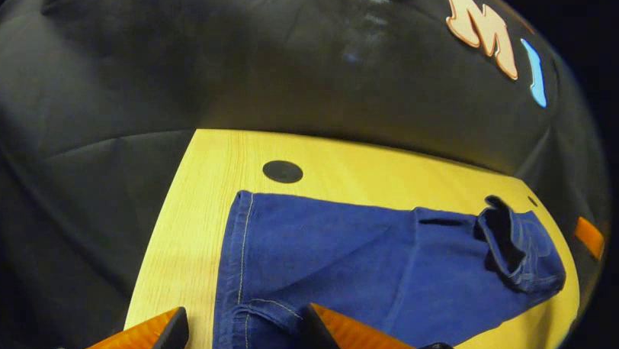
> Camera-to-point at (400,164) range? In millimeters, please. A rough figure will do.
Approximately 445 mm
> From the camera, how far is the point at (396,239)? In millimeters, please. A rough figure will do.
Approximately 238 mm
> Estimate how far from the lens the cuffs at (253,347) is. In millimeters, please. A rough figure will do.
Approximately 113 mm
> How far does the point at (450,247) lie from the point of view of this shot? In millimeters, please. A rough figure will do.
Approximately 245 mm
